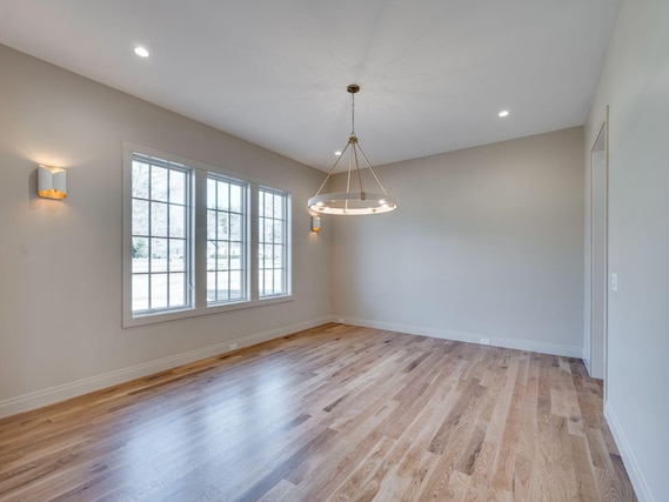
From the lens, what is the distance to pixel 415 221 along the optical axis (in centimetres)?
542

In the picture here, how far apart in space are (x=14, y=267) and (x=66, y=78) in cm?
185

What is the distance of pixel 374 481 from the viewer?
188 centimetres

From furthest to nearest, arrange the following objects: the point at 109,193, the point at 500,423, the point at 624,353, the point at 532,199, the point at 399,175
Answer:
the point at 399,175 > the point at 532,199 > the point at 109,193 > the point at 500,423 > the point at 624,353

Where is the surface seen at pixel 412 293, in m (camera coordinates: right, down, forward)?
(1.40, 0.76, 5.43)

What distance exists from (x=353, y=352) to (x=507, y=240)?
9.38ft

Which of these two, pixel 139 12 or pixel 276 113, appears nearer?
pixel 139 12

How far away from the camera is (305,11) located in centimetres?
223

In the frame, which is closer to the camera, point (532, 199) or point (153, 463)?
point (153, 463)

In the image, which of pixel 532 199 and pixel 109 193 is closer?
pixel 109 193

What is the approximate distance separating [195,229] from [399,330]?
12.4 feet

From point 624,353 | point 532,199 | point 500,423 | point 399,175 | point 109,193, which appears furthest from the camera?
point 399,175

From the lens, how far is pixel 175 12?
89.9 inches

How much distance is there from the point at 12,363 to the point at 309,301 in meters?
3.95

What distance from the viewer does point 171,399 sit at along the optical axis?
302 cm

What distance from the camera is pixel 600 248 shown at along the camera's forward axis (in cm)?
341

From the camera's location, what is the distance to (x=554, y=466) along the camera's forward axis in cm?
198

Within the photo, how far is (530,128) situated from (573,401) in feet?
11.1

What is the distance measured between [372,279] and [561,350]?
3129mm

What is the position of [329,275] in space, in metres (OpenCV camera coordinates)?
(-0.08, 0.52, 6.48)

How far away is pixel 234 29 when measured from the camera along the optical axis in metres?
2.44

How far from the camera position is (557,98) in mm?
3308

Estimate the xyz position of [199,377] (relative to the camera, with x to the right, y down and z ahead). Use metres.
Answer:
(-1.52, 1.44, 3.53)
